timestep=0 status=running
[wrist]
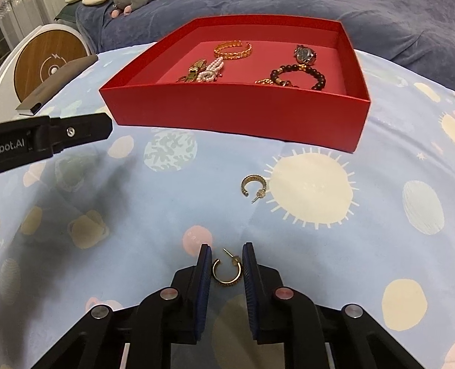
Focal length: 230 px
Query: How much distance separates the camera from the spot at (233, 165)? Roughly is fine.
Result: about 17cm
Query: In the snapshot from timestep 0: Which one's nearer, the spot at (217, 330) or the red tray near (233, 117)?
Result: the spot at (217, 330)
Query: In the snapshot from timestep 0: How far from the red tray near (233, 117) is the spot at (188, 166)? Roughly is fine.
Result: about 5cm
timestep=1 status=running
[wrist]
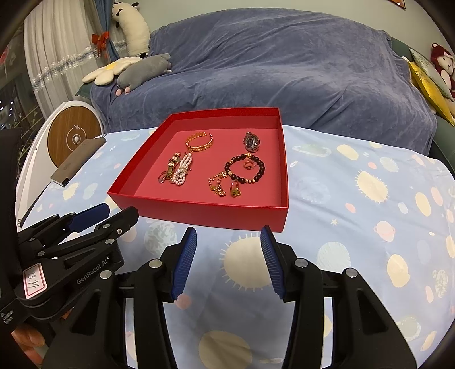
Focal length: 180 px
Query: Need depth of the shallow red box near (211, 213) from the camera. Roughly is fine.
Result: about 19cm
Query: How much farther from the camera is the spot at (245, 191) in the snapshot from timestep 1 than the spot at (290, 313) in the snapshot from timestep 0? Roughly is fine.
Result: 18cm
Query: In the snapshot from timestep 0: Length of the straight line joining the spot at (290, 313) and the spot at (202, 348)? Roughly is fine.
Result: about 7cm
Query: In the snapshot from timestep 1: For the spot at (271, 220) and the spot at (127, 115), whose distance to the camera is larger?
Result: the spot at (127, 115)
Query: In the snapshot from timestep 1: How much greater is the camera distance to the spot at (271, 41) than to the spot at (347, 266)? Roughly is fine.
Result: about 65cm
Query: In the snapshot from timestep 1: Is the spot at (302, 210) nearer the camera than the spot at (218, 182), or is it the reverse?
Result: the spot at (302, 210)
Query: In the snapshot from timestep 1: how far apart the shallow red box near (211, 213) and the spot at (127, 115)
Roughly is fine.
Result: about 105cm
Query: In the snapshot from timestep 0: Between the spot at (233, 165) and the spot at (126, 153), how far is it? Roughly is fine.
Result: about 10cm
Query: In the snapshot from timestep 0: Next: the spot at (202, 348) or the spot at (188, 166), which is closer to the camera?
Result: the spot at (202, 348)
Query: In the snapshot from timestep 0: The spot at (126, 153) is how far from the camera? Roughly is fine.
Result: about 20cm
